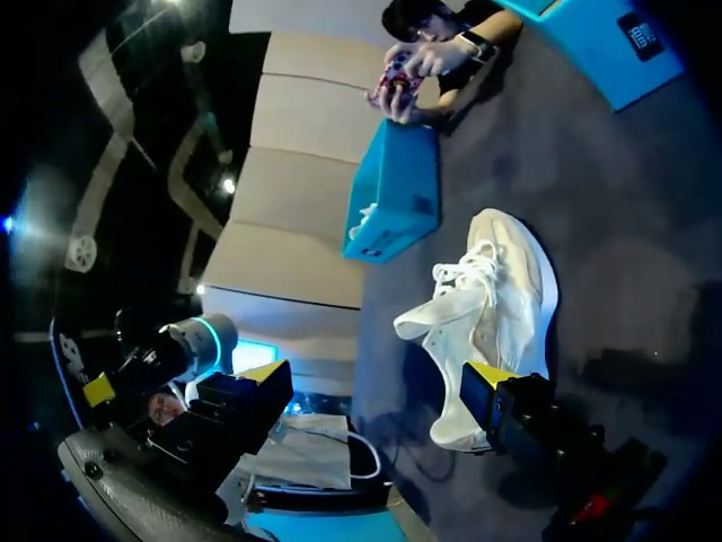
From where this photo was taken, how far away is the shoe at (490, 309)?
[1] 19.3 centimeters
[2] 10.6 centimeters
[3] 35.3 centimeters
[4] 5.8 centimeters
[1]
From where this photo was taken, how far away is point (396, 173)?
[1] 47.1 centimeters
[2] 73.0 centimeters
[1]
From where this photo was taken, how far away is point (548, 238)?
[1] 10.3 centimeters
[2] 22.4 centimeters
[2]
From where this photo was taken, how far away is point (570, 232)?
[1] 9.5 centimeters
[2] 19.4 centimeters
[2]
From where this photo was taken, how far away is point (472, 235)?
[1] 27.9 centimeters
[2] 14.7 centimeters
[1]
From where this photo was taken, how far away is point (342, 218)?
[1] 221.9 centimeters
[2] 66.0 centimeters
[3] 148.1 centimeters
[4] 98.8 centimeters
[1]
